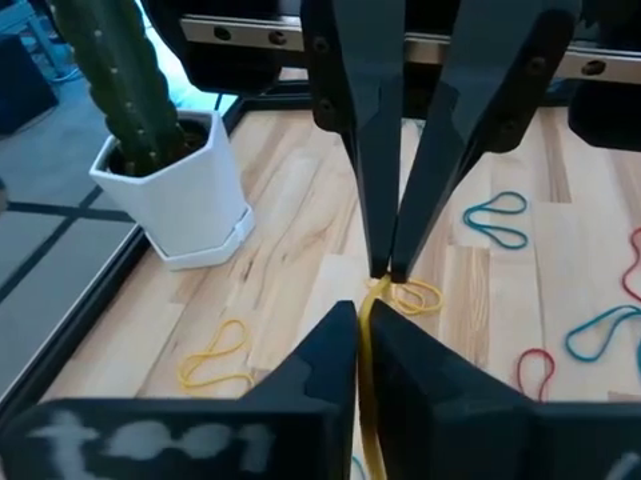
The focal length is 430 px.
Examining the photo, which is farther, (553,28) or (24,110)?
(24,110)

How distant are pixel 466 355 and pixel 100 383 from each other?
341 millimetres

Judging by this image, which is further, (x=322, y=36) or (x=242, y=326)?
(x=242, y=326)

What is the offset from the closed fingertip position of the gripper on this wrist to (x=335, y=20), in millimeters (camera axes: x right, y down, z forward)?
(-7, -79, 6)

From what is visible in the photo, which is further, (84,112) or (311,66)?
(84,112)

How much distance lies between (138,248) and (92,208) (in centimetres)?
180.5

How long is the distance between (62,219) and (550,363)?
88.56 inches

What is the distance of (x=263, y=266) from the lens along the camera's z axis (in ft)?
1.60

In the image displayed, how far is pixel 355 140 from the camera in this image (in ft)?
0.38

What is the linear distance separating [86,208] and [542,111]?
208.6 cm

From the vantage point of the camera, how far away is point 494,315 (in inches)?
15.56

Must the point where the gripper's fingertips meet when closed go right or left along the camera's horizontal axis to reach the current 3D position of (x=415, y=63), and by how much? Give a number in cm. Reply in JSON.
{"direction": "right", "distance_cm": 2.0}

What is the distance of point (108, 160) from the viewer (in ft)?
1.45

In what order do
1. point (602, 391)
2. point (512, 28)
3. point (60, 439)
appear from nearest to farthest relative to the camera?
point (60, 439) → point (512, 28) → point (602, 391)

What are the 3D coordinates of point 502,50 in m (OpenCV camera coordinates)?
(0.046, -0.048, 0.109)

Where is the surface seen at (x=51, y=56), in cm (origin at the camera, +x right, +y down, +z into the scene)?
(-208.3, -142.1, 334.2)

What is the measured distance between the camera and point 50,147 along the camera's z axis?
2.63 m

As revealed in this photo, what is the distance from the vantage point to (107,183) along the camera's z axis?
423 millimetres

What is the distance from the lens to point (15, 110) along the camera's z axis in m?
2.80

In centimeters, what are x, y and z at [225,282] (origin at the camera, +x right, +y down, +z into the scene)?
(-10.6, 4.7, 48.0)

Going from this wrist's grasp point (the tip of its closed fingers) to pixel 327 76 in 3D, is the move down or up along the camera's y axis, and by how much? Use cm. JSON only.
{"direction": "up", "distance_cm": 7.2}

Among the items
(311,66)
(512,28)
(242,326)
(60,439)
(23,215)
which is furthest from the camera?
(23,215)

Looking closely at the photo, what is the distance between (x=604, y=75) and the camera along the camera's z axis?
131 millimetres

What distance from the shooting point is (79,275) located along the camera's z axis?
1.77 meters

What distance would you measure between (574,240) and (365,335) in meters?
0.43

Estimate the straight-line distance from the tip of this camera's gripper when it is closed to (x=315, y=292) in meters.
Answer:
0.34

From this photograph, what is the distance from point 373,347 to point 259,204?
19.40 inches
